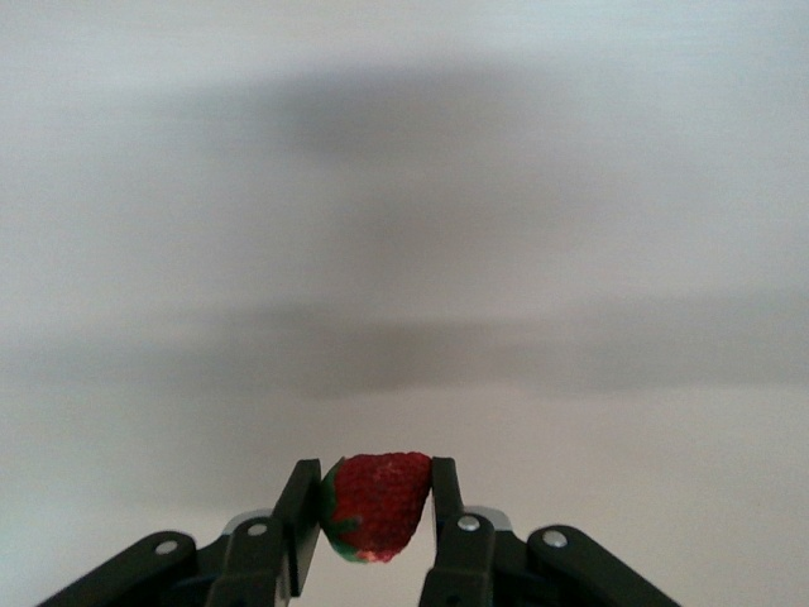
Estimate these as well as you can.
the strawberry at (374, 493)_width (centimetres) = 2.8
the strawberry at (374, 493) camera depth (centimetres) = 13.3
